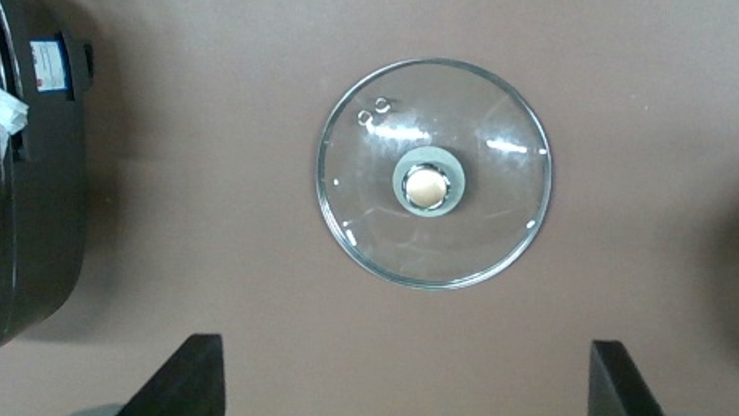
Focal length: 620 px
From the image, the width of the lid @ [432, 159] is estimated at 23.9 cm.
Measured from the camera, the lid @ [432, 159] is 59.5 cm away.
